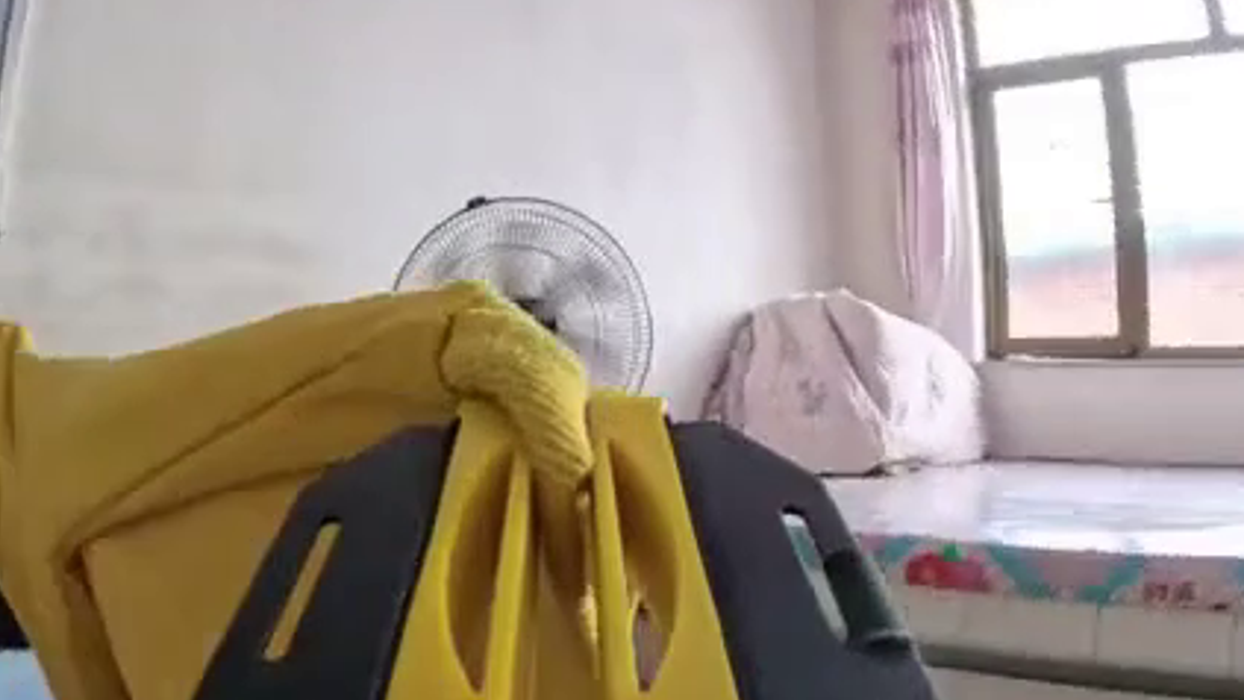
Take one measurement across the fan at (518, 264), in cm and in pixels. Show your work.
Physical span ≈ 60.2 cm
Opposite edges: (440, 226), (651, 330)
Span in pixels = √((651 − 440)² + (330 − 226)²) = 235 px
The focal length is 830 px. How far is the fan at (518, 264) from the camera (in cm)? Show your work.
Distance from the camera = focal length × physical span / span in pixels = 830 × 60.2 / 235 = 212.6 cm
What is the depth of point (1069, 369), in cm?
408.8
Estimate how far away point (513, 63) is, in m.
3.136
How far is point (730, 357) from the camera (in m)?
4.071
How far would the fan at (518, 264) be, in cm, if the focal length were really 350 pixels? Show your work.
Distance from the camera = focal length × physical span / span in pixels = 350 × 60.2 / 235 = 89.7 cm
